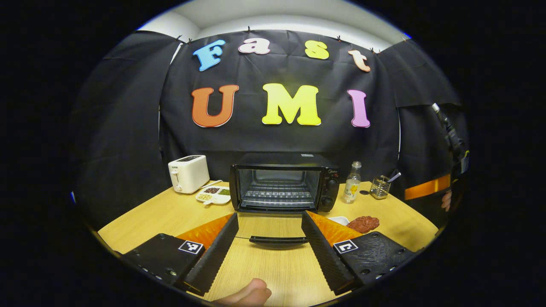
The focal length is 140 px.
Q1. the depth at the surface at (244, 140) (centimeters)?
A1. 73.7 cm

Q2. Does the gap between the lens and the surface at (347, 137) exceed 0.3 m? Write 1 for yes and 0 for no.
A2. 1

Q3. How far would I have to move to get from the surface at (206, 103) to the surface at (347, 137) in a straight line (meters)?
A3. 0.884 m

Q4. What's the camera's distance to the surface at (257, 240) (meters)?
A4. 0.256 m

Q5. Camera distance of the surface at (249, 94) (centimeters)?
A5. 70.9 cm

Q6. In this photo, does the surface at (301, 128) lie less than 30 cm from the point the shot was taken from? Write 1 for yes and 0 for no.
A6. 0

